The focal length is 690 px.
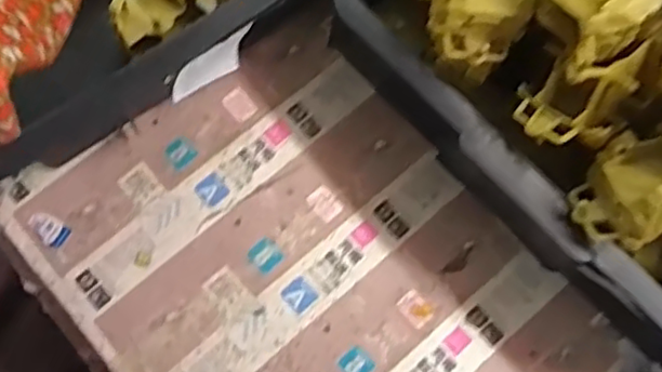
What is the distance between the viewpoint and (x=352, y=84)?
1.677ft

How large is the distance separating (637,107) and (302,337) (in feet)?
0.821

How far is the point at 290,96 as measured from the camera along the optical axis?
0.504 meters

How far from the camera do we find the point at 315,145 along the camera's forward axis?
49.8 centimetres

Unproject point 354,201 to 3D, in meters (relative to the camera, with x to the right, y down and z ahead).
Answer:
(0.016, 0.011, 0.493)

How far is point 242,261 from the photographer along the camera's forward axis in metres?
0.476

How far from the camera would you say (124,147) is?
47.7 cm

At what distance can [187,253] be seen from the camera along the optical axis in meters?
0.471

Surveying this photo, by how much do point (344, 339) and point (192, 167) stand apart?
16.0 cm

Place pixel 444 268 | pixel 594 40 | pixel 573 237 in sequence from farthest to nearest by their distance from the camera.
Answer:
pixel 444 268, pixel 573 237, pixel 594 40

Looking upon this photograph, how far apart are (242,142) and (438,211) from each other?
14.9 centimetres

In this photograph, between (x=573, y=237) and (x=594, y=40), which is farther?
(x=573, y=237)

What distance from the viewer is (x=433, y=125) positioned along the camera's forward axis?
0.507 m

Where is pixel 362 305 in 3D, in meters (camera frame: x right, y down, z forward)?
(0.021, 0.082, 0.480)

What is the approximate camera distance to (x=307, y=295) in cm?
47.6

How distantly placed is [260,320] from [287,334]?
0.021 meters

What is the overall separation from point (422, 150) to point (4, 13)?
0.323 m

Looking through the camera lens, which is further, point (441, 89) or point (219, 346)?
point (219, 346)

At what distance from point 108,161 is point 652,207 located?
33.9cm

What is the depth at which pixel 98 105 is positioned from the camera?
0.416 meters

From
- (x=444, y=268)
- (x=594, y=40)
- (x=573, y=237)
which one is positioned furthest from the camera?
(x=444, y=268)

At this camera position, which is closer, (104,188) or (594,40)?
(594,40)

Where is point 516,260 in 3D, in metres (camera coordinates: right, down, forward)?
(0.130, 0.052, 0.501)
